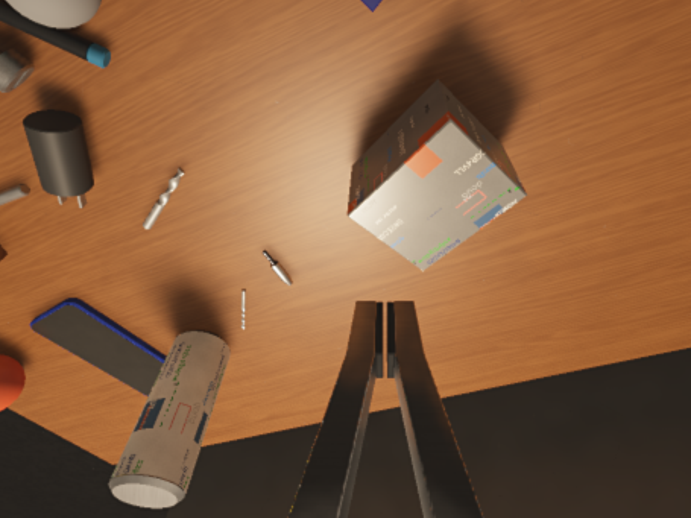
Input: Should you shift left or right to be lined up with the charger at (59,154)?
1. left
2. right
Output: 1
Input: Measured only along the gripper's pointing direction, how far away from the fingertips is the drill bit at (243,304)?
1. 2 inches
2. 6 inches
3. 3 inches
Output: 2
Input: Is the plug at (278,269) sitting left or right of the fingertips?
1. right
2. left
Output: 2
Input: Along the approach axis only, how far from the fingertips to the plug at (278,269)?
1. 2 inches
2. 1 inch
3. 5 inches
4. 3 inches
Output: 3
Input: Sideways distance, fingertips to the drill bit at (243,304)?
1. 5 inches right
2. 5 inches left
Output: 2
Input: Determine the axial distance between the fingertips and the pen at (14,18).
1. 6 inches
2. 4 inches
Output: 1
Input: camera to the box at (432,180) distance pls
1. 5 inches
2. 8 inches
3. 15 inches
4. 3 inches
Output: 2
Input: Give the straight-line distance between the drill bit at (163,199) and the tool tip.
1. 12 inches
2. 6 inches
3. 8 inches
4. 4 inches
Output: 3
